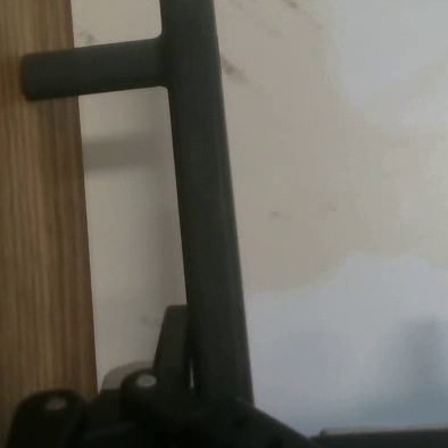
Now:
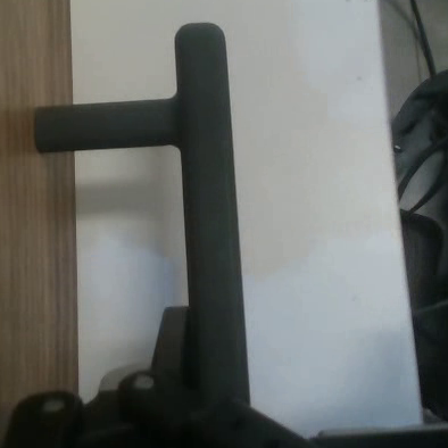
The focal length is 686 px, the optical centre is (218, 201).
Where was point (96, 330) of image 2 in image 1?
out of view
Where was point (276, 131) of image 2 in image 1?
out of view
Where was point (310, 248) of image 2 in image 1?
out of view
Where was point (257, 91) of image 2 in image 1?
out of view
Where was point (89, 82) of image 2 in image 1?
out of view
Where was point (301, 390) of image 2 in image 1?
out of view
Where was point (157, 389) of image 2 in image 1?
on the gripper
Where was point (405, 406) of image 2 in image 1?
out of view
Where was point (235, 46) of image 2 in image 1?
out of view
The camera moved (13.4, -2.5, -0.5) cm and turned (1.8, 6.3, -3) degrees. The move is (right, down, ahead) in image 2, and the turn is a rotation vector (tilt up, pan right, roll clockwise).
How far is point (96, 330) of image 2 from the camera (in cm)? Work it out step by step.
Same point in image 1: out of view, so can't triangulate
Depth ≈ 25.6 cm
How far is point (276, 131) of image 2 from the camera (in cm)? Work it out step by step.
Same point in image 1: out of view, so can't triangulate
Depth ≈ 27.2 cm
